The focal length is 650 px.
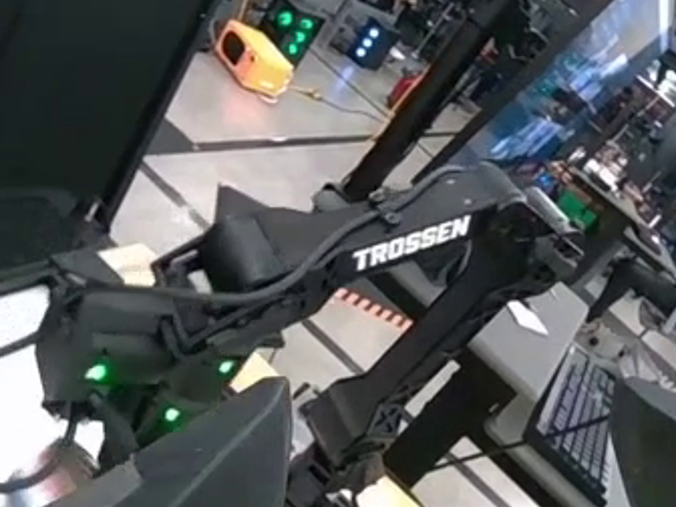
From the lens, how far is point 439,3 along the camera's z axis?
4975 mm

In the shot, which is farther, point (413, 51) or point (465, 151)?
point (413, 51)

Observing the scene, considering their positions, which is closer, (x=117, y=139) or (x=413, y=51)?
(x=117, y=139)

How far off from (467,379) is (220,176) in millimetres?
2533

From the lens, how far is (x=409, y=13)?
5.039m

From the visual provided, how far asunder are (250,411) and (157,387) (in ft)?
1.193

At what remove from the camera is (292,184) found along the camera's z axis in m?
3.740

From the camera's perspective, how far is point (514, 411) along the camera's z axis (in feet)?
3.191

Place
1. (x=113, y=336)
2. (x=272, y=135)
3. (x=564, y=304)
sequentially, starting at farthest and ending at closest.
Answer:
(x=272, y=135), (x=564, y=304), (x=113, y=336)

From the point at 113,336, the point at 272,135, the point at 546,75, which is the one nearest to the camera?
the point at 113,336

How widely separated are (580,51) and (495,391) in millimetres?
495

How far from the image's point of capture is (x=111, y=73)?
1.659 meters

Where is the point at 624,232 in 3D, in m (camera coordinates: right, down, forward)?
(1.524, -0.114, 3.361)

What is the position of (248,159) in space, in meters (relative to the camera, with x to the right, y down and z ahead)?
(-0.477, -0.504, 3.642)

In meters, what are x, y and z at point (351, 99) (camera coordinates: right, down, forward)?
(0.115, -1.195, 5.194)

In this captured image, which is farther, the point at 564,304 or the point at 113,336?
the point at 564,304

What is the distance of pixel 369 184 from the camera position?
1074mm

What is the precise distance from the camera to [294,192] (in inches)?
144.95

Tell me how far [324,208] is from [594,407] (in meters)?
0.603

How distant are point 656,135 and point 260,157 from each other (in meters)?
2.758

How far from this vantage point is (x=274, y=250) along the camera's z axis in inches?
16.96

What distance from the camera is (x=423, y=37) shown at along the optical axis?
5171 mm

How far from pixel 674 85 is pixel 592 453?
4.379 meters
